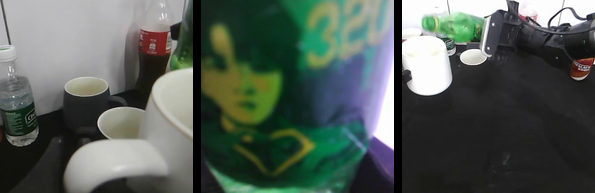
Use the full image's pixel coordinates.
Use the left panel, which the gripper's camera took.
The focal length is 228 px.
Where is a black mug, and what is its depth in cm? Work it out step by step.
Location: (86, 103)
Edges: (64, 119), (108, 85)
Size in pixels = sqrt((108 - 64)^2 + (119 - 85)^2) = 56 px
Actual size: about 10.1 cm
Distance = focal length * actual size / size in pixels = 228 * 10.1 / 56 = 41.1 cm
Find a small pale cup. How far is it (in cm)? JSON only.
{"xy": [121, 121], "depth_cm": 33.3}
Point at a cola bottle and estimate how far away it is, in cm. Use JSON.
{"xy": [153, 45], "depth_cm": 44.6}
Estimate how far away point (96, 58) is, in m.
0.480
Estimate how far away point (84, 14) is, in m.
0.434
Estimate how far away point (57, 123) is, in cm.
44.6
